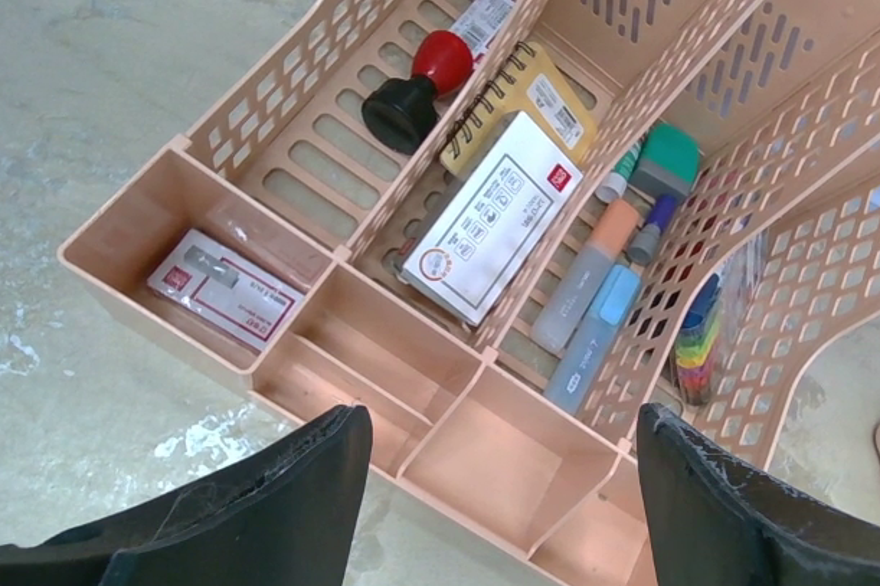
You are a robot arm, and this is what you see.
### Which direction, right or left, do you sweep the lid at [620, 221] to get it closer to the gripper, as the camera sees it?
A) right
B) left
B) left

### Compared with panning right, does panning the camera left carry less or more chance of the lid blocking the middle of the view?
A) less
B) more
A) less

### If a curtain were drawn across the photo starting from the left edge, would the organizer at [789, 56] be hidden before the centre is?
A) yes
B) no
B) no

